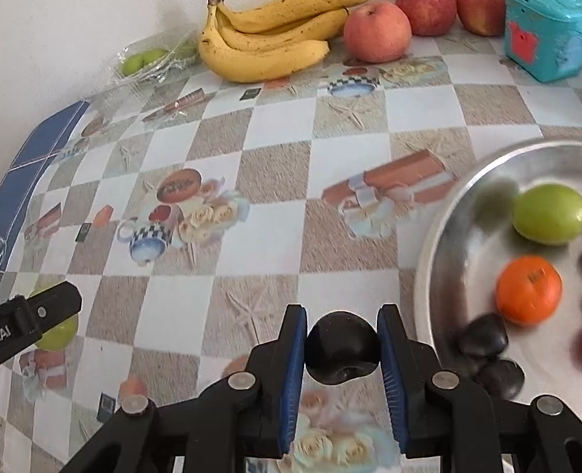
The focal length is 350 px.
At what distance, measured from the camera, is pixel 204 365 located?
0.223 meters

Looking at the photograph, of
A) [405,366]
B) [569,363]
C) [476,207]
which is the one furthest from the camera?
[476,207]

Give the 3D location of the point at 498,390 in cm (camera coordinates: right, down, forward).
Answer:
(10.2, 8.0, 14.2)

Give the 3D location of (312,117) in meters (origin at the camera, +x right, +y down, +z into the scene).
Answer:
(0.018, -0.110, 0.310)

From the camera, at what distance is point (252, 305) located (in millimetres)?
236

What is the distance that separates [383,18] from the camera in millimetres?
288

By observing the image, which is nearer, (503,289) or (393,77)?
(503,289)

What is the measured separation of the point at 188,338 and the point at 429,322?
16.5 cm

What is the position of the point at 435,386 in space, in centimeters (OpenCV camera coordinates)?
(3.3, 3.5, 7.1)

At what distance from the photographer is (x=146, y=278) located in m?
0.280

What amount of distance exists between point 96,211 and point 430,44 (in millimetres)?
424

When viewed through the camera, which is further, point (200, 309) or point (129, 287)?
point (129, 287)

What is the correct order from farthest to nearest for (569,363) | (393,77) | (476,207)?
(393,77), (476,207), (569,363)

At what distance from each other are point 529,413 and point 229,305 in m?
0.207

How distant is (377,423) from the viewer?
0.559 ft

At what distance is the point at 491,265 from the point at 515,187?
5.9 centimetres

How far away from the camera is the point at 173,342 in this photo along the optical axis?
0.239m

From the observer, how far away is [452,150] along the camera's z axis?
24.5cm

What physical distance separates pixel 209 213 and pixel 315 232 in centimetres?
9.9

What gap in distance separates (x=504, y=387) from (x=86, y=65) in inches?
29.58

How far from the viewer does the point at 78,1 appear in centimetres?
41.9

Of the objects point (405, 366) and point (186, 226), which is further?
point (186, 226)

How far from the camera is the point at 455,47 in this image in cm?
31.7
